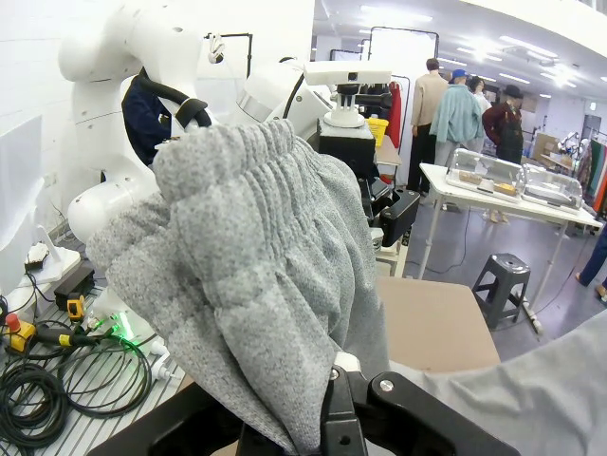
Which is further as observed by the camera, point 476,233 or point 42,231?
point 476,233

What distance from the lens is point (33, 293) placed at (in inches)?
31.20

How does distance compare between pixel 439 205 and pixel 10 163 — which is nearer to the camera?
pixel 10 163

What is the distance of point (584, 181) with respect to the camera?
3.49 metres

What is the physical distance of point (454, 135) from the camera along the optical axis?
3375mm

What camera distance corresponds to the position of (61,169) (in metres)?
2.50

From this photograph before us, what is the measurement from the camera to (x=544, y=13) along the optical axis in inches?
105.55

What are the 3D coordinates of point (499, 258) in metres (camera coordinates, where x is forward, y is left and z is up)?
(2.012, -1.284, -0.152)

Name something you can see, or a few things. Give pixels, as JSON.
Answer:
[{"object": "bunched waistband", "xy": [257, 286]}]

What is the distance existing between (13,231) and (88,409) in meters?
0.48

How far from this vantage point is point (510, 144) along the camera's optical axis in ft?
10.54

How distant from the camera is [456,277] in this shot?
255.7cm

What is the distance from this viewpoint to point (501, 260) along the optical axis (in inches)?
78.15

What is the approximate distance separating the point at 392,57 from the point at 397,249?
3.25 m

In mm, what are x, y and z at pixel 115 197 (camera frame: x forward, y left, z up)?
(638, 390, 80)

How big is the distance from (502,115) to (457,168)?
2187 millimetres

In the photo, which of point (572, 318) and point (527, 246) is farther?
point (527, 246)

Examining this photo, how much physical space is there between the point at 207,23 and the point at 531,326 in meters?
4.37
